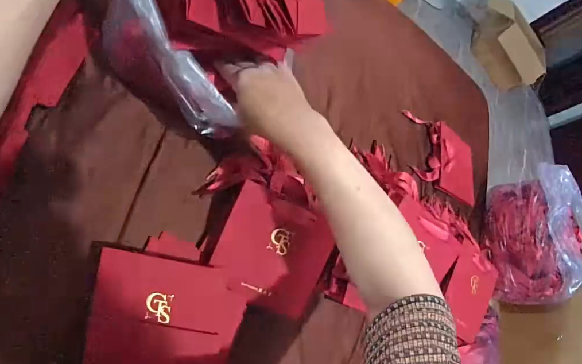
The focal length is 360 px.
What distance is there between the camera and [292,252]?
437mm

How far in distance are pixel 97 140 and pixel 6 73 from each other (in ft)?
0.788

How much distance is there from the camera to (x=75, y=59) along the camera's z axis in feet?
1.346

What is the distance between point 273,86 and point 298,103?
30 millimetres

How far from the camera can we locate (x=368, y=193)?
331 mm

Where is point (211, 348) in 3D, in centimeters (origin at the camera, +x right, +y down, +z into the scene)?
(-7.8, 17.5, 33.7)

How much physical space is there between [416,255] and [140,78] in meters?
0.351

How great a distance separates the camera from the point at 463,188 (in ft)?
2.222

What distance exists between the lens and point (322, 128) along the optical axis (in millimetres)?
339

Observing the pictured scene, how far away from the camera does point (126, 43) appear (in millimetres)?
337

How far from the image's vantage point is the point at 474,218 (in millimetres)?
708

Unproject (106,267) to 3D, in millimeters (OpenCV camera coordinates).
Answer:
(-187, 88, 321)

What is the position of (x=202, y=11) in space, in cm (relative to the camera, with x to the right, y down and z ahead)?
(-6.8, -14.9, 27.5)

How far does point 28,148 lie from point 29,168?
0.088ft

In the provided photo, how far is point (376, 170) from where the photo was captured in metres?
0.575

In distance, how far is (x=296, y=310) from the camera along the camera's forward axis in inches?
17.55

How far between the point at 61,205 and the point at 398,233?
0.379m
